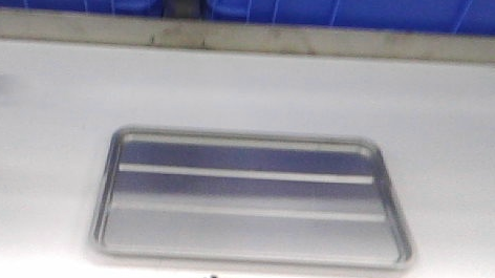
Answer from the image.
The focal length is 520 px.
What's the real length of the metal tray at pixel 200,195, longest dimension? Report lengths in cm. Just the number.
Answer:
24
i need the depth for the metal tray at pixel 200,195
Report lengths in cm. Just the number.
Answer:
41
